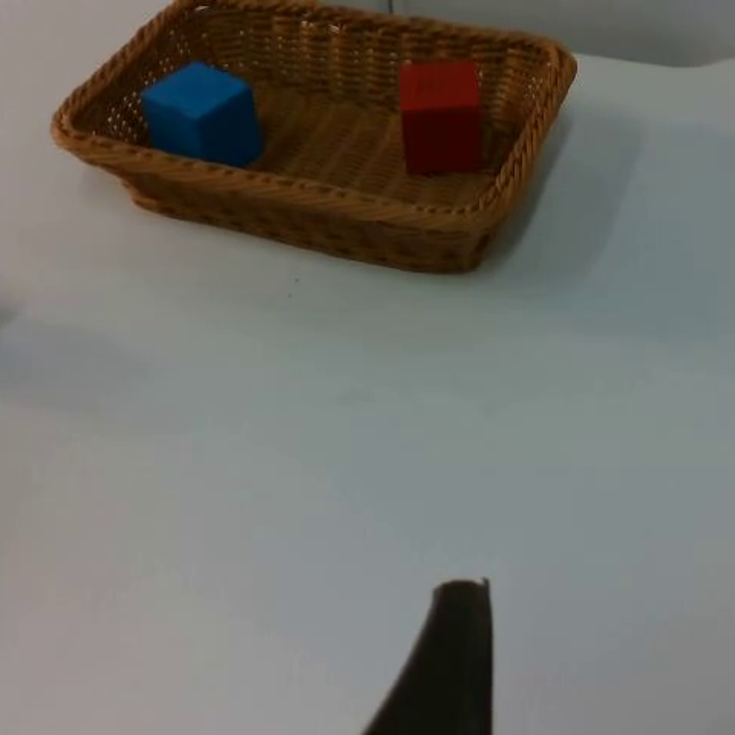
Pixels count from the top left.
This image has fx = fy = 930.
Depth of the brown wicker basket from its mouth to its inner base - 55 millimetres
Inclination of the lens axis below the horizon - 48 degrees
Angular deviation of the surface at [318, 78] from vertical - 18 degrees
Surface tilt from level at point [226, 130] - 89 degrees
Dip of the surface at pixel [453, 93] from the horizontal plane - 2 degrees
